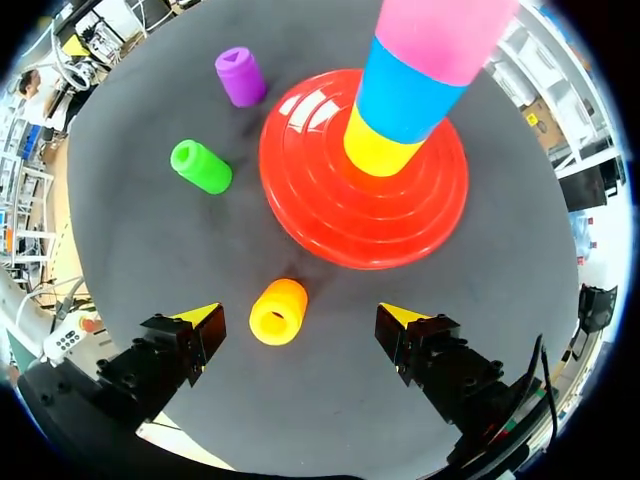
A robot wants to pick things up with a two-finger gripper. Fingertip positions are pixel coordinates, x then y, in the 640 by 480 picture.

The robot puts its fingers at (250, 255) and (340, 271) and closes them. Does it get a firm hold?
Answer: No

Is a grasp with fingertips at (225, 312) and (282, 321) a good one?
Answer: No

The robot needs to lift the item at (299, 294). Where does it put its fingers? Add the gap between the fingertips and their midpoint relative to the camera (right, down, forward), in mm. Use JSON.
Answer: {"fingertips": [[251, 283], [317, 325]], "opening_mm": 50, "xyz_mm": [-15, 45, 128]}

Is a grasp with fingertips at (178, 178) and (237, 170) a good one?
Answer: Yes

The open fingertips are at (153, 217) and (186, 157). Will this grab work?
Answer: No

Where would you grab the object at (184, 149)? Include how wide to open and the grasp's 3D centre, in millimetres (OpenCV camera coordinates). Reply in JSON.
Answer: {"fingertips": [[190, 196], [225, 144]], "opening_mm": 47, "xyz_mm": [-75, -47, 139]}

